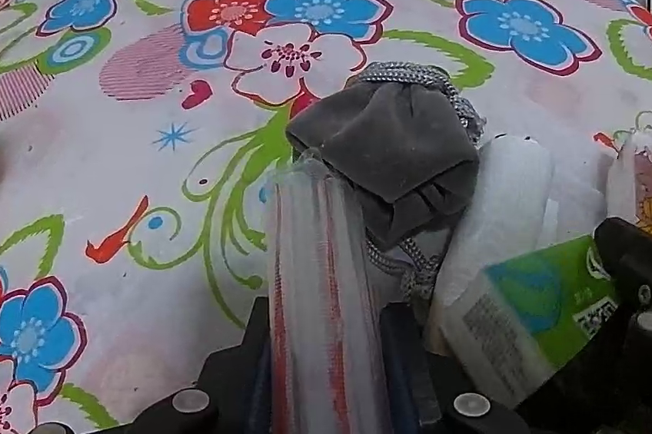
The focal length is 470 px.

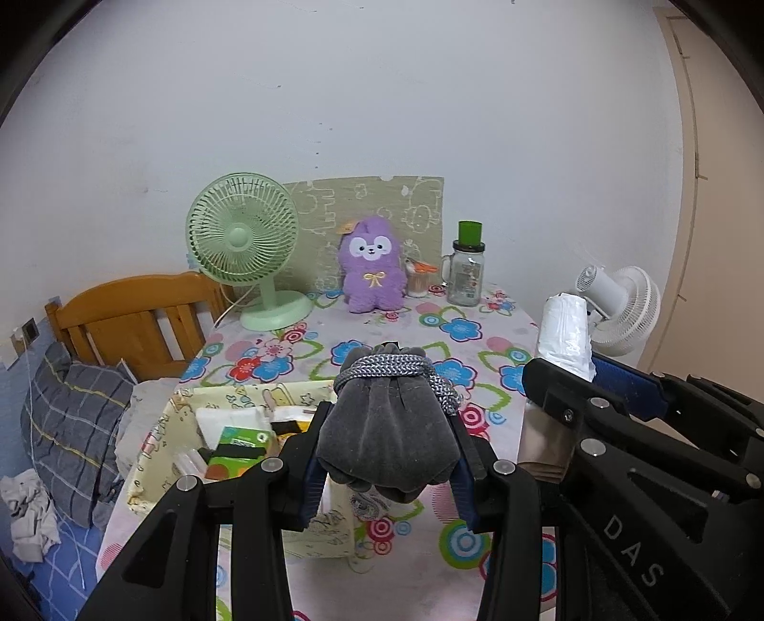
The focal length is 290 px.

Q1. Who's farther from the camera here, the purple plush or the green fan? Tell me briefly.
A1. Farther: the purple plush

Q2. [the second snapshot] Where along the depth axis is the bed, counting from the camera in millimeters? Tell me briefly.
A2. Depth: 680 mm.

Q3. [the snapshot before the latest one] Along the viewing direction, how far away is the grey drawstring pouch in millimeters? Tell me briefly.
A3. Looks like 127 mm.

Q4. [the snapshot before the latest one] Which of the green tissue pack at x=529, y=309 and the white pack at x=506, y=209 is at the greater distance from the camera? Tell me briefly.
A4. Looks like the white pack.

